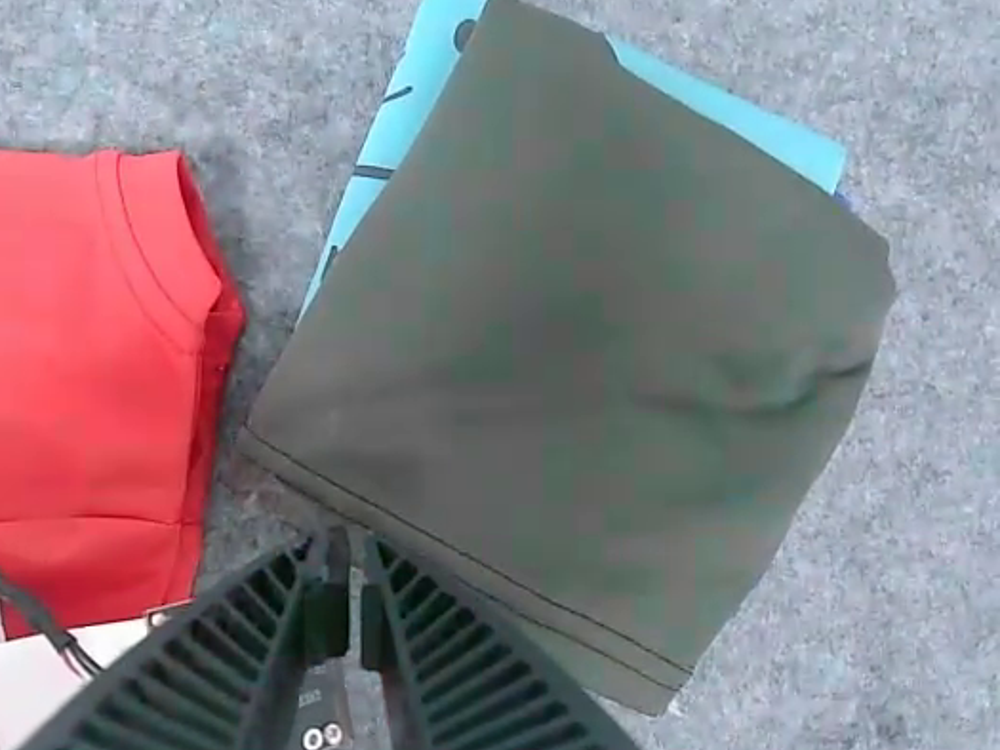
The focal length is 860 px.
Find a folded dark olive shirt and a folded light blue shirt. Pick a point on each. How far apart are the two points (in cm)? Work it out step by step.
Folded dark olive shirt: at (583, 356), depth ≈ 25.9 cm
Folded light blue shirt: at (433, 48), depth ≈ 26.8 cm
Offset in the image plane ≈ 10.7 cm
Depth offset = 26.8 - 25.9 = 0.9 cm
Total distance = √(offset in the image plane² + depth offset²) = √(10.7² + 0.9²) = 10.7 cm
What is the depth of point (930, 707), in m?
0.338
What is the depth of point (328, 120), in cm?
30.6
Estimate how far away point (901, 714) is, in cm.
33.5
